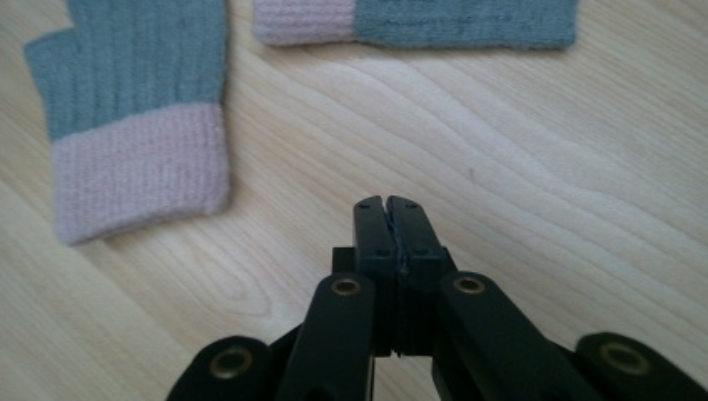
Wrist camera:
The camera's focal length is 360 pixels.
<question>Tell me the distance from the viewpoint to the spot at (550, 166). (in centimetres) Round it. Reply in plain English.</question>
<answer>The camera sees the spot at (550, 166) at a depth of 16 centimetres.</answer>
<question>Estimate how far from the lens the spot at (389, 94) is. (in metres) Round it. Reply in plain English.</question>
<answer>The z-distance from the camera to the spot at (389, 94) is 0.17 metres.</answer>
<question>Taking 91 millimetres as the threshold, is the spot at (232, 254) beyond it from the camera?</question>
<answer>yes</answer>
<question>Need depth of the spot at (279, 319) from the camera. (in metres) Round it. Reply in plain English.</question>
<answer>The z-distance from the camera to the spot at (279, 319) is 0.16 metres.</answer>
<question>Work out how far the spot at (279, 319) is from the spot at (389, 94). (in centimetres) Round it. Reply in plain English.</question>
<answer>The spot at (279, 319) and the spot at (389, 94) sit about 11 centimetres from each other.</answer>
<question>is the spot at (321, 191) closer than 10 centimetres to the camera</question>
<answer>no</answer>
